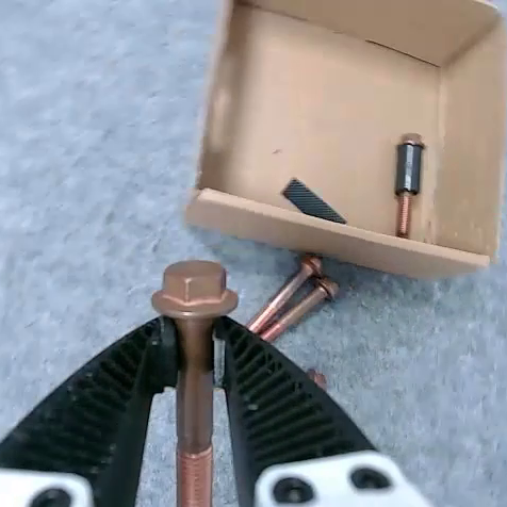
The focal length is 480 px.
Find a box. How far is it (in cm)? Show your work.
Location: (327, 241)
Edges: (205, 123), (504, 142)
Size in pixels = sqrt((504 - 205)^2 + (142 - 123)^2) = 300 px
Real size ≈ 19.0 cm
Depth = focal length * real size / size in pixels = 480 * 19.0 / 300 = 30.4 cm
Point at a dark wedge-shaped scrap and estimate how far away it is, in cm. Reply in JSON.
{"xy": [311, 200], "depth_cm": 33.4}
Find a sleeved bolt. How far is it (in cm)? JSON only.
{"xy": [409, 181], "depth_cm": 33.9}
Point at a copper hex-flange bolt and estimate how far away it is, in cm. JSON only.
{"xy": [193, 290], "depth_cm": 12.8}
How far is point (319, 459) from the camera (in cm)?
8.2
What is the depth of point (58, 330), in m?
0.288
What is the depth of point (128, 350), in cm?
11.7
